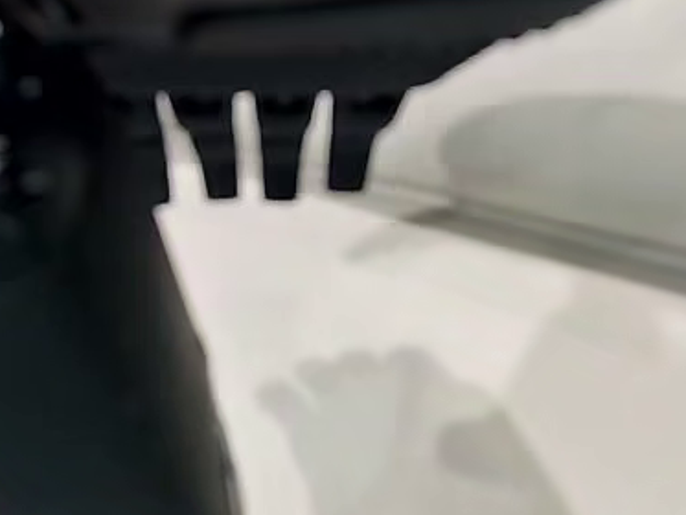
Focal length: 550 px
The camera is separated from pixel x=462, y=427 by 0.26 m.
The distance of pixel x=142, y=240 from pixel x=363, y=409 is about 0.23 m.
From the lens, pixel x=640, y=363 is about 0.23 m away.
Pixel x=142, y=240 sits 0.07 m from the camera.
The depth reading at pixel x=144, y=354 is 0.07 m.
